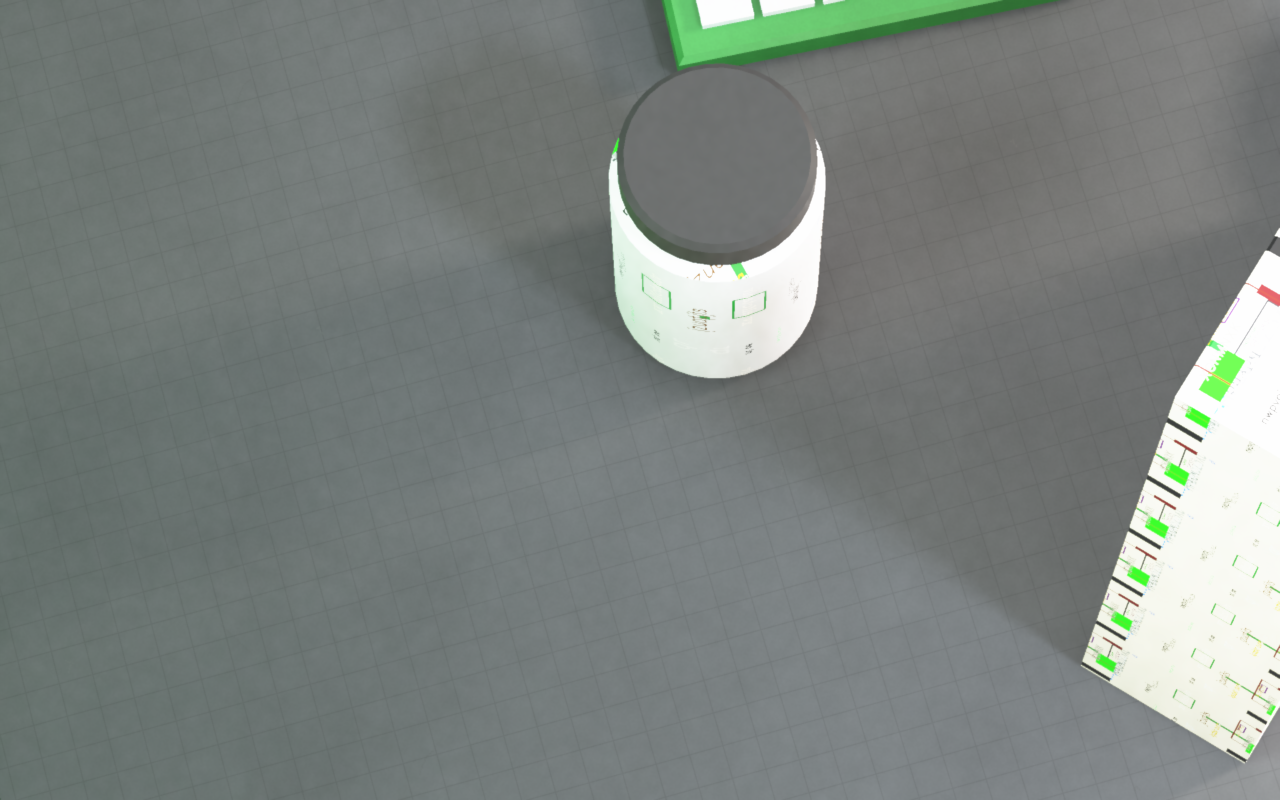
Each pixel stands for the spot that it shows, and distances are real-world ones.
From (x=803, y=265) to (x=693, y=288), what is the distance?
0.037 m

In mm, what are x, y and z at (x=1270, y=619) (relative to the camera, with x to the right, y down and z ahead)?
(165, 58, 1159)

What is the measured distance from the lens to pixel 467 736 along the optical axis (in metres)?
1.306

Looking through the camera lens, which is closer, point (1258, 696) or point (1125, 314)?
point (1258, 696)

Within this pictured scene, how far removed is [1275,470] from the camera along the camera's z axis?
1051mm

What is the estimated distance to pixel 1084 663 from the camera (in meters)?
1.305

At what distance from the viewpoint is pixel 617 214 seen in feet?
4.096

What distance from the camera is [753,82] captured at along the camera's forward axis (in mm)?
1239

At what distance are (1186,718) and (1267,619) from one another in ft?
0.450

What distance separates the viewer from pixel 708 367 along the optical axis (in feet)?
4.333

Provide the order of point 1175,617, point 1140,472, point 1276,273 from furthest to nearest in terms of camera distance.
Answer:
1. point 1140,472
2. point 1175,617
3. point 1276,273

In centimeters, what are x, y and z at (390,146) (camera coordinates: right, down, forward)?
(-7.7, -7.8, 136.0)

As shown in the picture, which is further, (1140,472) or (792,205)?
(1140,472)

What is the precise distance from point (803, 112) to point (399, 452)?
0.179 metres

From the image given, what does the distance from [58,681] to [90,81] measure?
0.624 feet

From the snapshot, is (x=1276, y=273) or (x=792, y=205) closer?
(x=1276, y=273)

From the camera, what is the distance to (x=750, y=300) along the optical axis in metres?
1.264

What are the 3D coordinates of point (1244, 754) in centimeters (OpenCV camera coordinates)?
(17.6, 10.3, 129.1)

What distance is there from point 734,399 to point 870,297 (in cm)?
5.3

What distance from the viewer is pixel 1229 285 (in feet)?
4.407

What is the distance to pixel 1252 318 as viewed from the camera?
1051 millimetres

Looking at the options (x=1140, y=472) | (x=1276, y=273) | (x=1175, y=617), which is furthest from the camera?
(x=1140, y=472)

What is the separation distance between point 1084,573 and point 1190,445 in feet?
0.820
